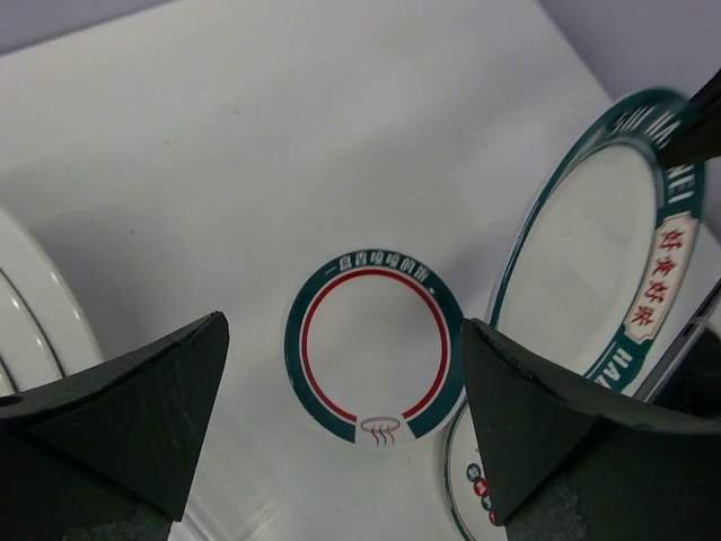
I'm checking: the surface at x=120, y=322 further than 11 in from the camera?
Yep.
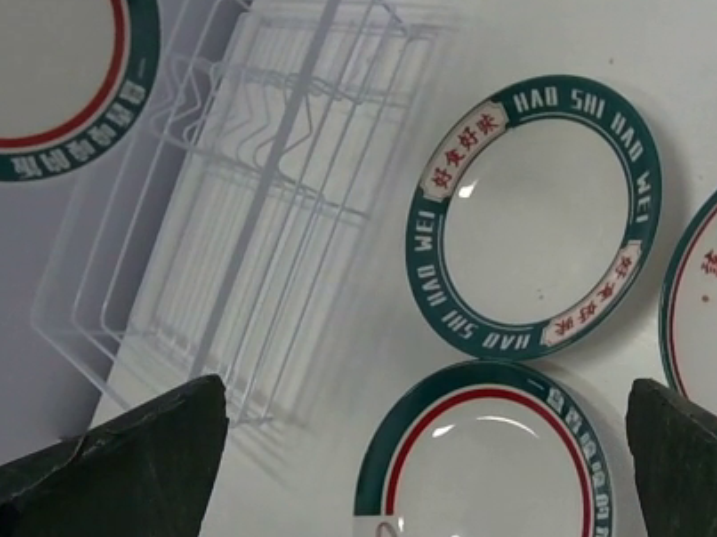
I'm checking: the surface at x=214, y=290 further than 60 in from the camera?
Nope.
